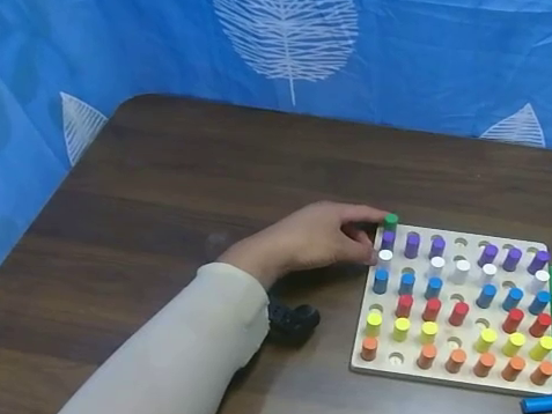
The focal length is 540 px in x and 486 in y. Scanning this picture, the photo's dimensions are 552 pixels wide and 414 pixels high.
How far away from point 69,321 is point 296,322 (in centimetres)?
22.6

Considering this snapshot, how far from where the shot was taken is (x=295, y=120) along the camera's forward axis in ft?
2.530

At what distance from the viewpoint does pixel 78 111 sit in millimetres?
716

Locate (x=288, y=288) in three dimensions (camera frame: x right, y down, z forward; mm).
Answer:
(14, 95, 567)

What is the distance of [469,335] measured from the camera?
19.54 inches

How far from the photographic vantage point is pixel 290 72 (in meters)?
0.694

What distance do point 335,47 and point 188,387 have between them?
1.479 ft

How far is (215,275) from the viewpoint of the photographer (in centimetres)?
45.1

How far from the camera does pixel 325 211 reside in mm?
540

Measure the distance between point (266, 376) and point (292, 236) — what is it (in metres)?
0.149

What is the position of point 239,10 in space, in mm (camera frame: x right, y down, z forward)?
(-36, -238, 631)

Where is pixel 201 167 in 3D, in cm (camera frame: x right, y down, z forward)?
(-8.7, -5.3, 69.4)

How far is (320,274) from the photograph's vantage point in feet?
1.856

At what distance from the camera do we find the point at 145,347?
39.1 cm

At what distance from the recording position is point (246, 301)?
1.480 feet
